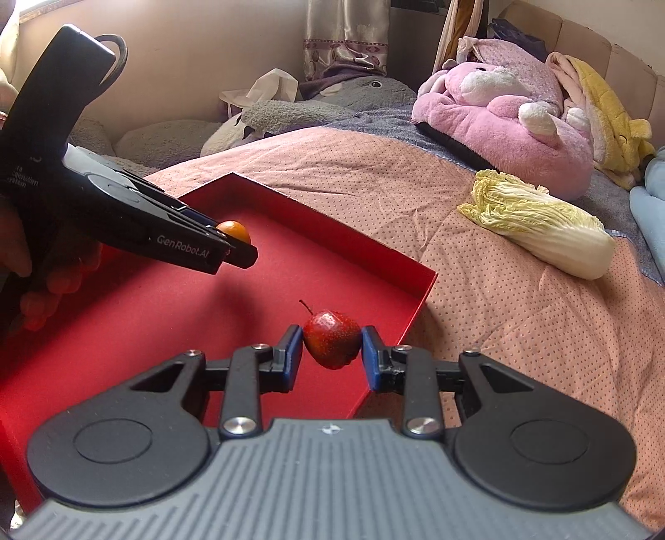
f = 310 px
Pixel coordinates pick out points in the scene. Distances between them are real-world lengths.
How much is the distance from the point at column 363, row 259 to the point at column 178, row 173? 0.275 m
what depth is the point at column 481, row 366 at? 0.082 m
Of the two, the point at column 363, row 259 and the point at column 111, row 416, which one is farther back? the point at column 363, row 259
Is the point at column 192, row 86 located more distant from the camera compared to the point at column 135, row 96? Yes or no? yes
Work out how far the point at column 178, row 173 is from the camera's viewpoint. 0.368 m
